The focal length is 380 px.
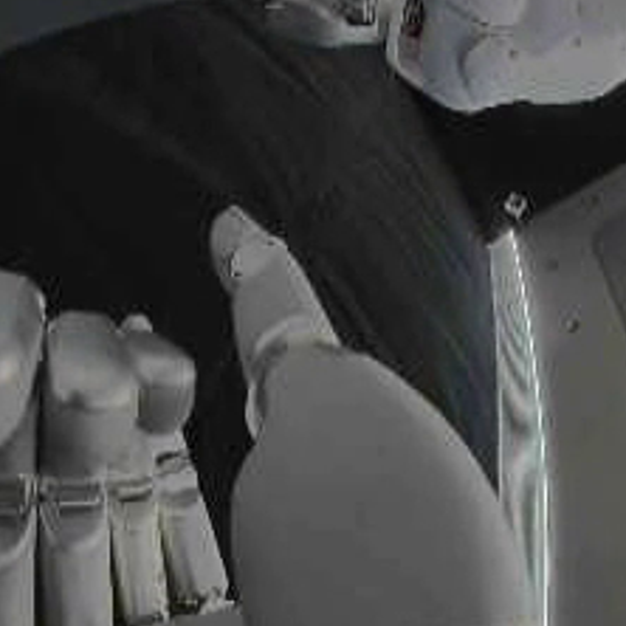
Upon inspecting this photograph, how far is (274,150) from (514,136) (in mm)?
2143

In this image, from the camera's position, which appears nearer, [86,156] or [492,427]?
[86,156]

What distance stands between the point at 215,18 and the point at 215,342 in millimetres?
906

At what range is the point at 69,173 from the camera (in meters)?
0.58

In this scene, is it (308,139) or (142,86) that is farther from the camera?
(308,139)

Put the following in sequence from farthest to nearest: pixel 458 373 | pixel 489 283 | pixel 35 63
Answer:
pixel 489 283
pixel 458 373
pixel 35 63

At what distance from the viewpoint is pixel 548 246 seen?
2.41 meters

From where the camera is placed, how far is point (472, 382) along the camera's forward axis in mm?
1782

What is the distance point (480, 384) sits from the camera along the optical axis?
188.1cm

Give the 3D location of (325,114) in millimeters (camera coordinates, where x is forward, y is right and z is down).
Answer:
(1414, 65, -607)

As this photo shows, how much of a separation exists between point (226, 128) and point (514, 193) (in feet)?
8.12

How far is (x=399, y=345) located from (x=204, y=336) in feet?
2.53

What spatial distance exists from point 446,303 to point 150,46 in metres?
1.48

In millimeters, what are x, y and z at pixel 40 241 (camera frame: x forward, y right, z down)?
(510, -430, -110)

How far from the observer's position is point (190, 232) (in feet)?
2.50

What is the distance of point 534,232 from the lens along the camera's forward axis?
2.62m

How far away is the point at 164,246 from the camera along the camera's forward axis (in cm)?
70.2

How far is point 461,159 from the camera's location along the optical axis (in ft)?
8.95

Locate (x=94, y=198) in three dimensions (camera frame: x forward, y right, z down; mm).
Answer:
(612, -387, -181)

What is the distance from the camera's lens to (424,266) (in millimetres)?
1682

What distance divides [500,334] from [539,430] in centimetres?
68.7

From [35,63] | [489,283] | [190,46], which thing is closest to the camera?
[35,63]

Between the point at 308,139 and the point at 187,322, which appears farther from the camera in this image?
the point at 308,139
